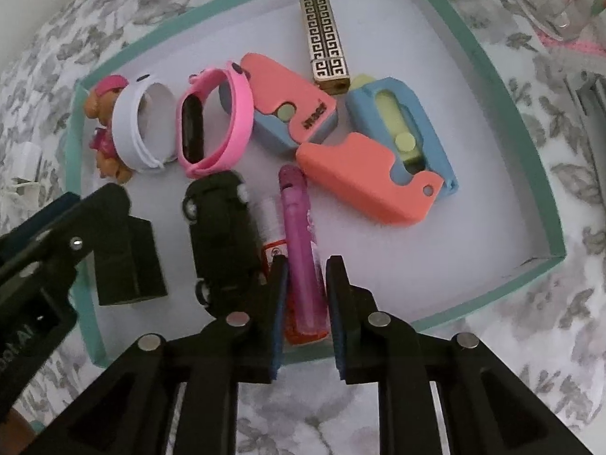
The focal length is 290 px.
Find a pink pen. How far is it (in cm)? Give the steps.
Position in the image: (299, 233)
Endpoints: (290, 164), (313, 338)
Apparent size = √((313 − 290)² + (338 − 164)²) = 176 px
Actual size ≈ 8.2 cm
Distance = focal length × actual size ÷ apparent size = 290 × 8.2 ÷ 176 = 13.5 cm
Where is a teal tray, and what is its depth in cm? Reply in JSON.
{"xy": [447, 16], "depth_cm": 14.6}
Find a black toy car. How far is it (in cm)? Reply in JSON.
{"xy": [219, 228], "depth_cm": 13.4}
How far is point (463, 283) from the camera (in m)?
0.131
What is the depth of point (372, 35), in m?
0.173
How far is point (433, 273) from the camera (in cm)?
13.6
